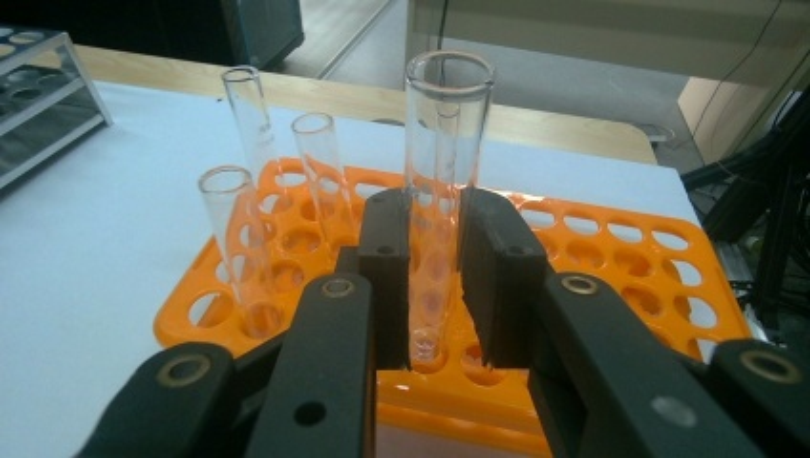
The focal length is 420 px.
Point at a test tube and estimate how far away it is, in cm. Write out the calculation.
Position in the image: (226, 186)
Edge pixels: (221, 259), (265, 245)
Span in the image = √((265 - 221)² + (259 - 245)²) = 46 px
Actual span ≈ 1.5 cm
Depth = focal length × actual span / span in the image = 420 × 1.5 / 46 = 13.7 cm
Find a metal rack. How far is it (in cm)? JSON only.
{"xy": [52, 105], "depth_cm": 30.6}
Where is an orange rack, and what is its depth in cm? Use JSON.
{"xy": [644, 252], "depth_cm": 20.1}
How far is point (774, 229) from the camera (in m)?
1.060
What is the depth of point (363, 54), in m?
2.095
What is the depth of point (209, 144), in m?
0.331
